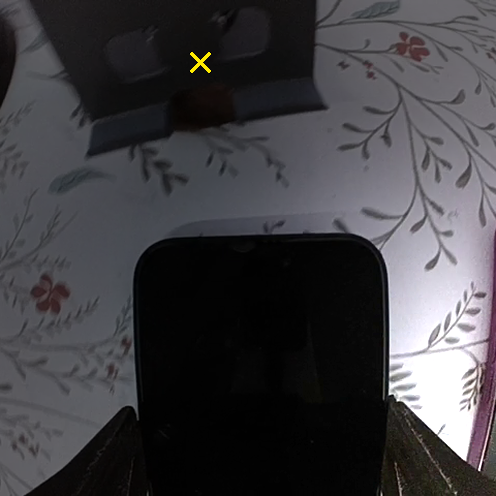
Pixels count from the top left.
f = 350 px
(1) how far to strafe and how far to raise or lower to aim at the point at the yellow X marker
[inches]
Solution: 0.6 inches to the left and 3.8 inches up, then it's aligned.
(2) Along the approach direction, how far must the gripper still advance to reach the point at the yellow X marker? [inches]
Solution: Looks like 1.3 inches.
